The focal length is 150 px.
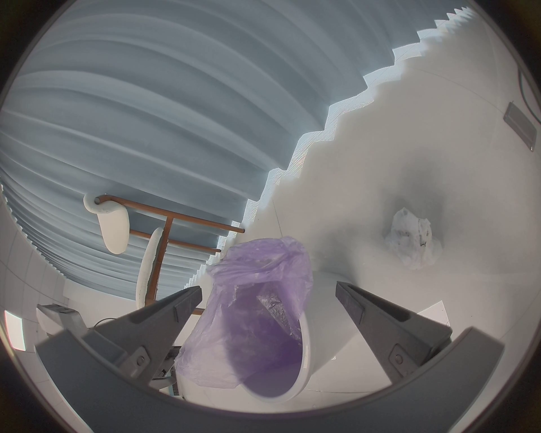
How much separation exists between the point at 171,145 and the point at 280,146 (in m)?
0.443

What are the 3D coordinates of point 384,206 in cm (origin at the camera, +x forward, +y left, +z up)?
(29.5, -27.8, 2.5)

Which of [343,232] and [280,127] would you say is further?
[280,127]

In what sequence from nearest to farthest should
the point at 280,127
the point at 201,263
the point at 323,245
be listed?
the point at 323,245 → the point at 280,127 → the point at 201,263

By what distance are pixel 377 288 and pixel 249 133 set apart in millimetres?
606

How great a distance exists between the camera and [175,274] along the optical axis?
4.281 feet

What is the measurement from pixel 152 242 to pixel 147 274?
5.63 inches

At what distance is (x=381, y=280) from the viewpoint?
254 mm

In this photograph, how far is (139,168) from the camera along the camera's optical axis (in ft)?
1.626

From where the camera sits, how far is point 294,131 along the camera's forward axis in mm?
571

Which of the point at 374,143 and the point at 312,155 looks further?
the point at 312,155

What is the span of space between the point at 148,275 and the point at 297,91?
0.826m

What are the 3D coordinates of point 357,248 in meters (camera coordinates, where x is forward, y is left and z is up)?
(0.325, -0.218, -0.079)

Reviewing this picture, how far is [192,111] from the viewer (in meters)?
0.363

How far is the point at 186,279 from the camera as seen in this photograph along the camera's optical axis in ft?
4.664

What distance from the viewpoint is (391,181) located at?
292 millimetres

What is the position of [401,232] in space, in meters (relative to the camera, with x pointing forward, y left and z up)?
(0.211, -0.243, -0.029)

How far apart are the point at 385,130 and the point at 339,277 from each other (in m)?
0.446

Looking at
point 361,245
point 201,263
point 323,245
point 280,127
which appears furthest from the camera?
point 201,263

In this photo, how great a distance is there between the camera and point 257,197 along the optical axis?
722 millimetres

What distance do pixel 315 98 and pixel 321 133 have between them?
15.2 centimetres

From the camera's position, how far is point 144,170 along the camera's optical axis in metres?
0.511

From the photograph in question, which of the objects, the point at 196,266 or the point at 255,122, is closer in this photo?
the point at 255,122
